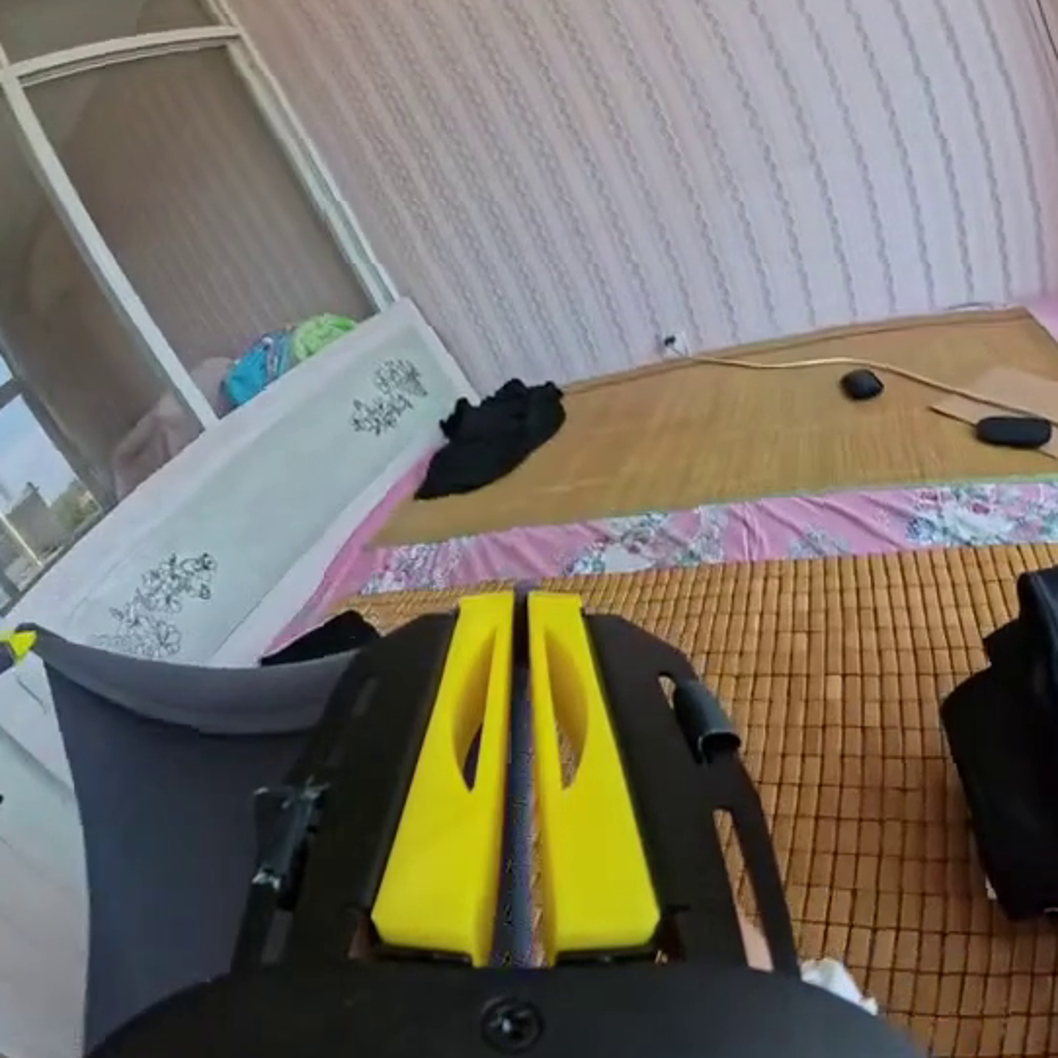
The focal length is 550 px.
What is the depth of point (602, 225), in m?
1.429
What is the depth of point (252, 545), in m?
1.353
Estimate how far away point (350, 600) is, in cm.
133.4
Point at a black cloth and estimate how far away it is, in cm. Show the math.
Pixel: (494, 436)
Edge pixels: (429, 461), (563, 406)
Span in the image = √((563 - 429)² + (461 - 406)²) = 145 px
Physical span ≈ 44.2 cm
Distance from the camera = focal length · physical span / span in the image = 550 · 44.2 / 145 = 167.7 cm
